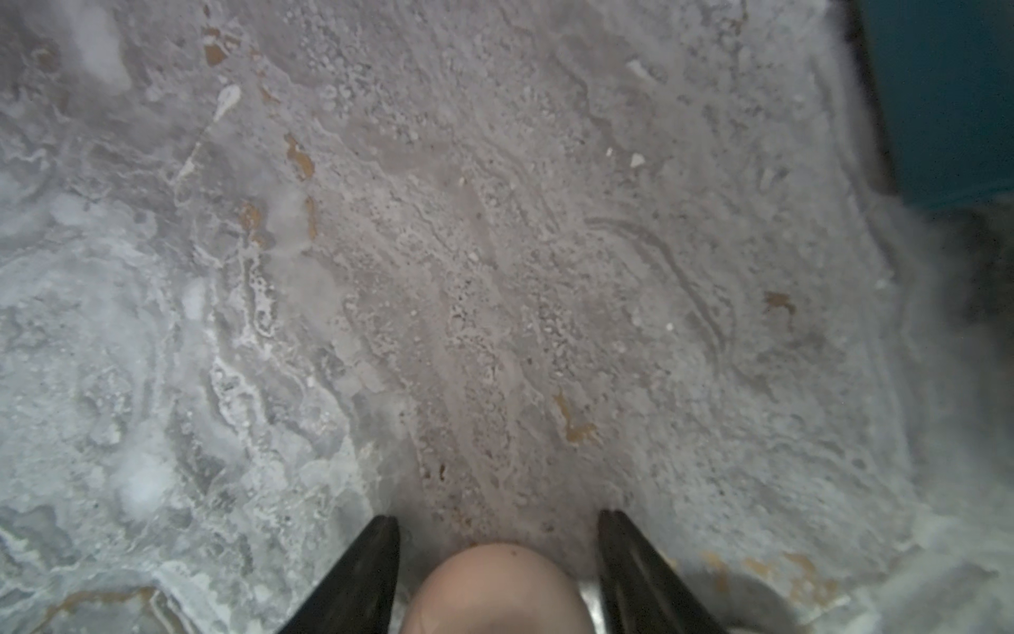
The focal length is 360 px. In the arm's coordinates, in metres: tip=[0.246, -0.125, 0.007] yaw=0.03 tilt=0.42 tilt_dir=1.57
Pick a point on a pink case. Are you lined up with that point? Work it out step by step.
Pink case: pixel (497, 593)
Where the gripper would land: (498, 525)
Gap right in the image ≈ 0.000 m
Gap up in the image ≈ -0.004 m
Image right, in the arm's axes = (cos(yaw), sin(yaw)) = (cos(0.03), sin(0.03)) = (1.000, 0.030)
Image up, in the arm's axes = (-sin(yaw), cos(yaw)) = (-0.030, 1.000)
Move = gap right · image right + gap up · image up = 0.000 · (1.000, 0.030) + (-0.004) · (-0.030, 1.000) = (0.000, -0.004) m
Goal = tip + move = (0.246, -0.125) + (0.000, -0.004) = (0.246, -0.129) m
Length of the move = √(0.000² + (-0.004)²) = 0.004 m
Lined up (within 0.02 m)? 0.004 < 0.02, so yes
